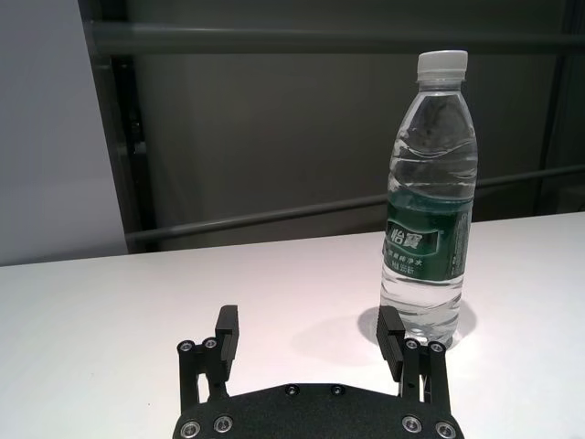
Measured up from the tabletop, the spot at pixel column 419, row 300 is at 4.9 centimeters.
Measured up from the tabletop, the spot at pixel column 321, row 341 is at 0.0 centimeters.
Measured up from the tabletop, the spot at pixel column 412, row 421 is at 10.7 centimeters.
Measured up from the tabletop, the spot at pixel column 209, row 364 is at 9.5 centimeters.
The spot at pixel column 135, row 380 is 0.0 centimeters above the tabletop.
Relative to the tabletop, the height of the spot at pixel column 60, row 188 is 9.6 centimeters.
